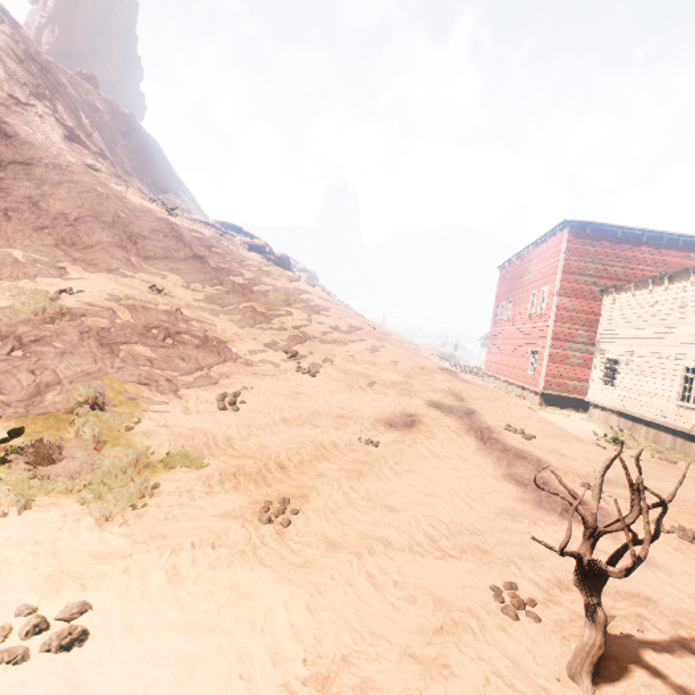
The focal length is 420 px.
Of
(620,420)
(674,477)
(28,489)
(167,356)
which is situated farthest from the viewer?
(620,420)

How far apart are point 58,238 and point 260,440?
1016 centimetres

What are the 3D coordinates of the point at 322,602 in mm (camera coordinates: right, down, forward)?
(-226, 2396, 4016)

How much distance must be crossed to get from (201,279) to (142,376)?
23.2ft

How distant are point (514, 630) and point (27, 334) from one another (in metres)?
9.78

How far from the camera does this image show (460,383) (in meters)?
13.9

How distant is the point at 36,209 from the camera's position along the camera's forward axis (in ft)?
45.6

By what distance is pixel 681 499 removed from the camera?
8530 mm

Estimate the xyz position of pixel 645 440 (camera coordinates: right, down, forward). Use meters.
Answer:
(12.79, 3.97, 17.58)

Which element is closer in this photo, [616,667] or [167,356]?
[616,667]

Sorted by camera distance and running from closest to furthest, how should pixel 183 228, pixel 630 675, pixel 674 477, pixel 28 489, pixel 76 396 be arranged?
pixel 630 675 → pixel 28 489 → pixel 76 396 → pixel 674 477 → pixel 183 228

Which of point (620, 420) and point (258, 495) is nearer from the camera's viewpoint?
point (258, 495)

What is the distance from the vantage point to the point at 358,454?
7971 millimetres

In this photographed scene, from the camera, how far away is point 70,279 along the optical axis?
11.9 m

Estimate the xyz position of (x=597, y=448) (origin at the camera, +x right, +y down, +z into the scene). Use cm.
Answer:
(689, 277, 1134)

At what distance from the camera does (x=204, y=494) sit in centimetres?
596

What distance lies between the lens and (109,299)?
10.9 meters

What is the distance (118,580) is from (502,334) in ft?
116

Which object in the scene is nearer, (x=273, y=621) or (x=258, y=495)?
(x=273, y=621)

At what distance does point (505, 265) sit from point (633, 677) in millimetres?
38352

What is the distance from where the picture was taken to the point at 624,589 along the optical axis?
4964 mm

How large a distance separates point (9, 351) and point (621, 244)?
28160mm

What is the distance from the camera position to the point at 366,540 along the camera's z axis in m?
5.29
